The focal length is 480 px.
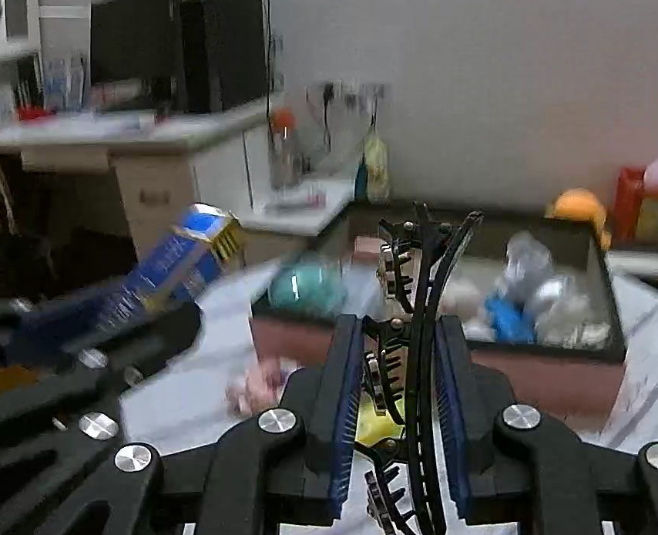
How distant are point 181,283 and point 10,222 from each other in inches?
70.50

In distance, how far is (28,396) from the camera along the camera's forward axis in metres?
0.086

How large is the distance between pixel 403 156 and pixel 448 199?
199 mm

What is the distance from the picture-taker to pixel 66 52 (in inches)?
73.35

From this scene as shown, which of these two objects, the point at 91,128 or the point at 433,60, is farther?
the point at 91,128

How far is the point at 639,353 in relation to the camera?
330mm

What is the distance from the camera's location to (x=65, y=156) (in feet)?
4.311

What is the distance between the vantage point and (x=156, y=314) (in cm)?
13.4

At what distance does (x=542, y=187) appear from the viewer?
52.81 inches

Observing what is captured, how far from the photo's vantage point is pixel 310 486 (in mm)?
72

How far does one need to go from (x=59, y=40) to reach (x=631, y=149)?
2.461m

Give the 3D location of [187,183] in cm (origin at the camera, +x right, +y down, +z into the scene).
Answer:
(-36.5, -20.6, 116.6)

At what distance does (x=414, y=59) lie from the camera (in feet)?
4.303

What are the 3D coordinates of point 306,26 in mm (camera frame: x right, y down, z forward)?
(-91, -765, 1388)

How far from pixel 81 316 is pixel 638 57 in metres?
1.446

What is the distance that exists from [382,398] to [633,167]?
56.56 inches

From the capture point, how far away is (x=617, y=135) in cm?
117.3

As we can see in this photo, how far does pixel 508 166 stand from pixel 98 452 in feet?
4.737

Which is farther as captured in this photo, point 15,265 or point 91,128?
point 15,265

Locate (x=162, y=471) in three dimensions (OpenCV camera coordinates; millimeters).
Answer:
(-30, 36, 74)

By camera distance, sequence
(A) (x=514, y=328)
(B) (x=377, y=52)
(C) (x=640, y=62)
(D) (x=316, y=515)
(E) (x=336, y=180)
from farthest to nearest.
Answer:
(E) (x=336, y=180) → (B) (x=377, y=52) → (C) (x=640, y=62) → (A) (x=514, y=328) → (D) (x=316, y=515)

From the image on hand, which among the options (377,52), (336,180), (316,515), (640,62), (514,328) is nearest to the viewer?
(316,515)

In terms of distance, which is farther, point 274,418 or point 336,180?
point 336,180
